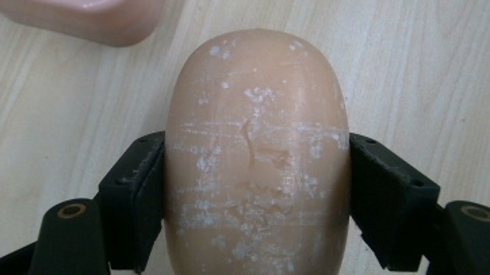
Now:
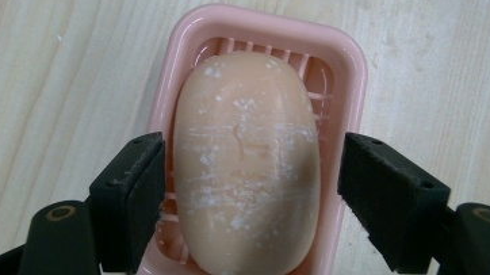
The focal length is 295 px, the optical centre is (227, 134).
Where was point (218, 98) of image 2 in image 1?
moved
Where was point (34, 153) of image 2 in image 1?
out of view
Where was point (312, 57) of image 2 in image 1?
out of view
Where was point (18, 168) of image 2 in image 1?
out of view
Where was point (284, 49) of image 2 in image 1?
out of view
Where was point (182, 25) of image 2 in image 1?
out of view
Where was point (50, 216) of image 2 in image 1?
on the gripper
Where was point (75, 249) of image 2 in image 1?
on the gripper
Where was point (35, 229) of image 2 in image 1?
on the gripper
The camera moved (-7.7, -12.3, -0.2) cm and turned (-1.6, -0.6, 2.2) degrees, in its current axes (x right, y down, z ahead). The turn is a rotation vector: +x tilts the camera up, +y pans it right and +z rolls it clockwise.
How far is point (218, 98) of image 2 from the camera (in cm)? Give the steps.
Match in image 1: it moved, so can't triangulate
Estimated depth: about 10.9 cm
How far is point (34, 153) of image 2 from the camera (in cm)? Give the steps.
Match in image 1: out of view, so can't triangulate
Estimated depth: about 15.3 cm
